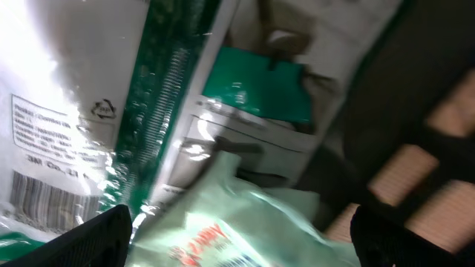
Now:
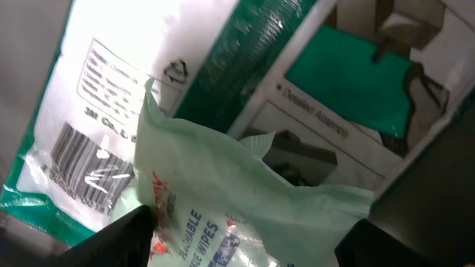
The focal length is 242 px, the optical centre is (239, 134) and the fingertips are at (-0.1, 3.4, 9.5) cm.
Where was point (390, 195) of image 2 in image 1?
[312, 164]
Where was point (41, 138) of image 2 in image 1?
out of view
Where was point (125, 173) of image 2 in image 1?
[86, 203]
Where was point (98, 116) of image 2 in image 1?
[41, 161]
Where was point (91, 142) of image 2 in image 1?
[45, 184]
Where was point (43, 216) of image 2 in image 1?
[21, 250]
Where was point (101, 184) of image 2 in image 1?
[68, 216]
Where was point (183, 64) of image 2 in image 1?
[107, 102]
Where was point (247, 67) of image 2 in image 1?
[167, 92]
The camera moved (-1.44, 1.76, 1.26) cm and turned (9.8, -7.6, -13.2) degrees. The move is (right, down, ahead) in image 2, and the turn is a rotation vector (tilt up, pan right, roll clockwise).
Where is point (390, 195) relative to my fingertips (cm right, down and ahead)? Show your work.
Same point in image 1: (312, 164)
Lens distortion: small
With the camera's turn undone = (312, 164) rotated by (-9.8, 7.6, 13.2) degrees = (338, 231)
Parallax in x = 338 − 390 = -52 px
Pixels from centre = 338 − 239 = 99 px
Depth = (focal length × move right − pixels from centre × move ahead) ÷ parallax = (242 × (-1.44) − 99 × 1.26) ÷ (-52) = (-348.48 − 124.74) ÷ (-52) = -473.22 ÷ (-52) = 9.1 cm
Right of the camera = (x − centre x) × depth ÷ focal length = (390 − 239) × 9.1 ÷ 242 = 5.7 cm
Down from the camera = (y − centre y) × depth ÷ focal length = (195 − 134) × 9.1 ÷ 242 = 2.3 cm
Offset = (right, down, depth) − fingertips = (5.7, 2.3, 9.1) − (-0.1, 3.4, 9.5) = (5.8, -1.1, -0.4) cm
Would the fingertips close on that exact spot? no
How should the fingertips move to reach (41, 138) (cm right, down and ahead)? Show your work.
Same point in image 1: out of view, so can't triangulate
Estimated depth ≈ 10.2 cm
Right of the camera ≈ -8.5 cm
Down from the camera ≈ 0.2 cm
Offset = (right, down, depth) − fingertips = (-8.5, 0.2, 10.2) − (-0.1, 3.4, 9.5) = (-8.4, -3.2, 0.7) cm
Would the fingertips close on that exact spot? no
